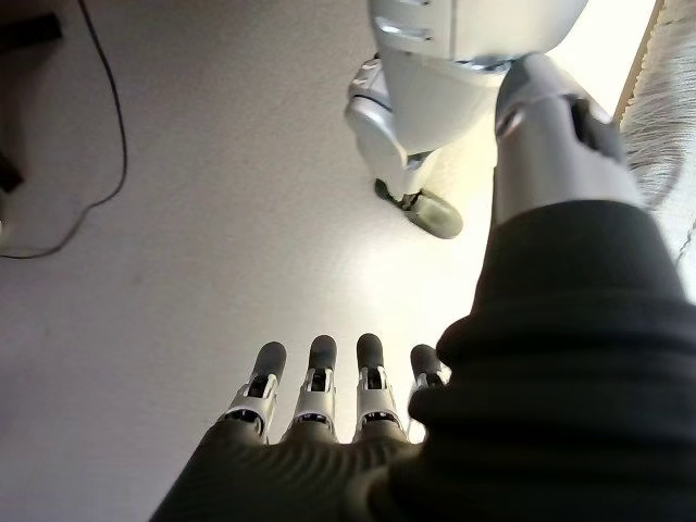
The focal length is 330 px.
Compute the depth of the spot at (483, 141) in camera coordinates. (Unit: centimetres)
54.0 cm
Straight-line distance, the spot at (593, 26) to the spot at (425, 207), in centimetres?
34.3 cm
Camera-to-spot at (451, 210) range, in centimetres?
54.6 cm
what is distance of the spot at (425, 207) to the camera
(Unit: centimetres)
56.2 cm
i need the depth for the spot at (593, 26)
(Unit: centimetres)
49.8 cm
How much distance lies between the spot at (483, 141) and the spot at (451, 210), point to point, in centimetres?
11.7 cm
